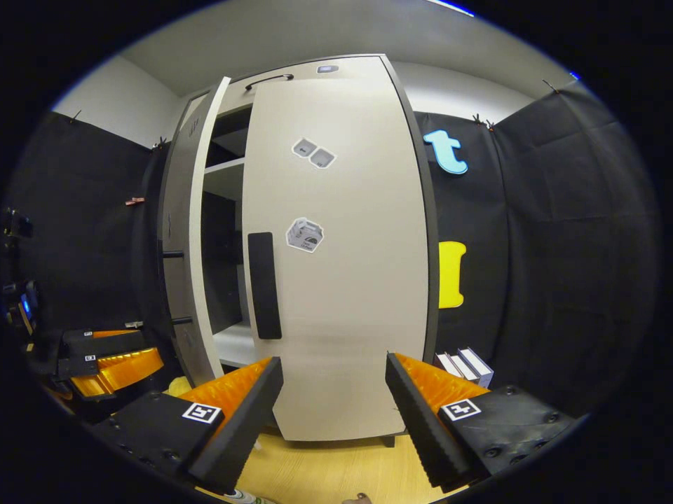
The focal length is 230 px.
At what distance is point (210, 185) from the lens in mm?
459

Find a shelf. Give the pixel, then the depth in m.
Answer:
[226, 168], 0.384 m

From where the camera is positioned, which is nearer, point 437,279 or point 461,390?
point 461,390

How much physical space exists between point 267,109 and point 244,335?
59.2 centimetres

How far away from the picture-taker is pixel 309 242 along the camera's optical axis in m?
0.31

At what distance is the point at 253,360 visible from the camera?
14.92 inches

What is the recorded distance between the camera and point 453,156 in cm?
85.8

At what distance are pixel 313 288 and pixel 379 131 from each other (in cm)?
28.8

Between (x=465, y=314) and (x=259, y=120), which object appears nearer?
(x=259, y=120)

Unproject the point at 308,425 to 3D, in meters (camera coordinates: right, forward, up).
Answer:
(-0.054, 0.314, -0.396)

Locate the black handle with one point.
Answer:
(264,285)

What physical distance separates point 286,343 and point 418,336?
0.20 m

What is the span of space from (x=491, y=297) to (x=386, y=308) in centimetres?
83.5

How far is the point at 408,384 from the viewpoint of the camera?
0.305ft

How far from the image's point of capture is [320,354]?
308mm

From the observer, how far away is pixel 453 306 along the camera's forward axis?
828mm

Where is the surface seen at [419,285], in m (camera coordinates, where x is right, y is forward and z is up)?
(0.117, 0.294, -0.052)

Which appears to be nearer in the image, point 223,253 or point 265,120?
point 265,120

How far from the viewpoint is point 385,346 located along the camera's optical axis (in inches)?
11.84
